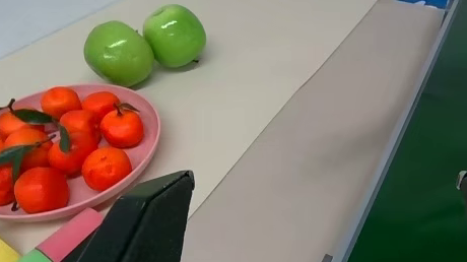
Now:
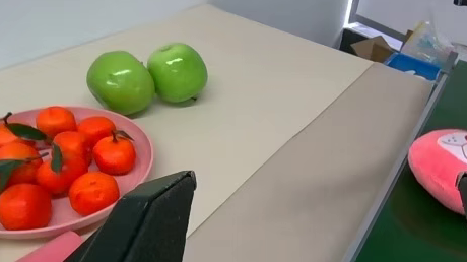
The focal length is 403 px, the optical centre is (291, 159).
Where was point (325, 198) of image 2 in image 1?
[338, 146]
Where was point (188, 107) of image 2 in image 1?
[190, 70]
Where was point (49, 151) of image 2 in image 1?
[57, 133]
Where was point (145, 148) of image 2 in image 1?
[152, 118]
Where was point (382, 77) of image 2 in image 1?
[389, 13]
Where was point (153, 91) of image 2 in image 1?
[153, 59]
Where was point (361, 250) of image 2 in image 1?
[377, 195]
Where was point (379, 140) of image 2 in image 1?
[390, 80]
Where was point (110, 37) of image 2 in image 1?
[103, 8]
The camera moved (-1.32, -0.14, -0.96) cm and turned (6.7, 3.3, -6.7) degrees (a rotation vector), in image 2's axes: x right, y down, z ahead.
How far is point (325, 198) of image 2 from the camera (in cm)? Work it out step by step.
In image 1: (338, 146)
Lens distortion: small
Without the rotation = (338, 146) rotated by (-6.7, -3.3, 6.7) degrees = (313, 197)
Shift in x = 313 - 325 = -12 px
Pixels from centre = 313 - 291 = 22 px
Depth = (focal length × move right - pixels from centre × move ahead) / shift = (403 × (-1.32) - 22 × (-0.96)) / (-12) = (-531.96 - (-21.12)) / (-12) = -510.84 / (-12) = 42.6 cm
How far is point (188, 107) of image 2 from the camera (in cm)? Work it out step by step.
In image 1: (190, 70)
Lens distortion: small
Without the rotation = (190, 70) rotated by (-6.7, -3.3, 6.7) degrees = (176, 105)
Shift in x = 176 - 188 = -12 px
Pixels from centre = 176 - 291 = -115 px
Depth = (focal length × move right - pixels from centre × move ahead) / shift = (403 × (-1.32) - (-115) × (-0.96)) / (-12) = (-531.96 - 110.4) / (-12) = -642.36 / (-12) = 53.5 cm
